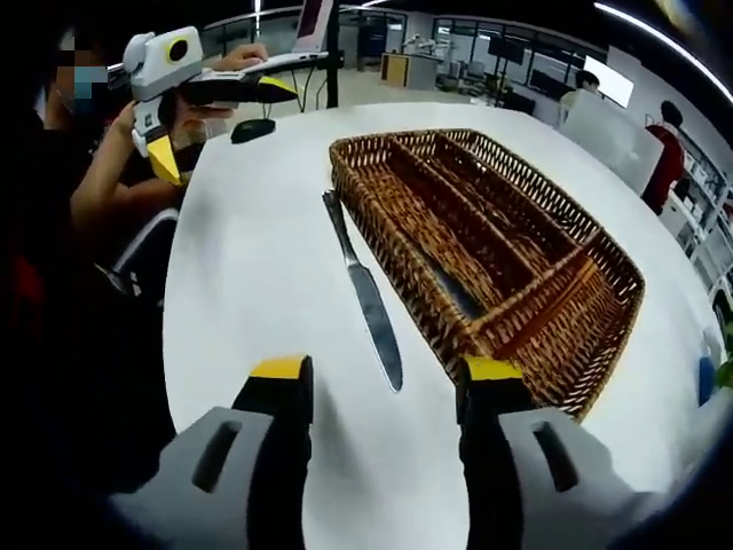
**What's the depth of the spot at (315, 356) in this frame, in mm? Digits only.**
158

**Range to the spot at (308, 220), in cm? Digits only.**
24.9

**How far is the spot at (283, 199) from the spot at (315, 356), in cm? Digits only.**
19.3

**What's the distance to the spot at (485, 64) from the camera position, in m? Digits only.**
3.387

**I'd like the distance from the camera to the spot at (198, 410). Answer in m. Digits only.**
0.115

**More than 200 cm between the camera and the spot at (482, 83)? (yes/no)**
Yes.

